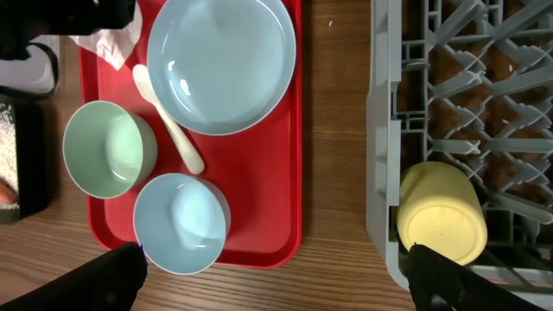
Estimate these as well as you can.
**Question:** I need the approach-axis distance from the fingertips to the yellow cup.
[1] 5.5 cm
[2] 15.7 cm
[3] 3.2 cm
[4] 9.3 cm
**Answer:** [4]

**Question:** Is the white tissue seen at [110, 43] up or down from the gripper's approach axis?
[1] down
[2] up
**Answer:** [2]

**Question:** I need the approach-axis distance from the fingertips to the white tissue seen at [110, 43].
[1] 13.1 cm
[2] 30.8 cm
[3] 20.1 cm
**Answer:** [2]

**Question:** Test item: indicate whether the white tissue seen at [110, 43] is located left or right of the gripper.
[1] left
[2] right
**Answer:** [1]

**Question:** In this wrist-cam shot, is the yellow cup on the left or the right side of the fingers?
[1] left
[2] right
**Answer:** [2]

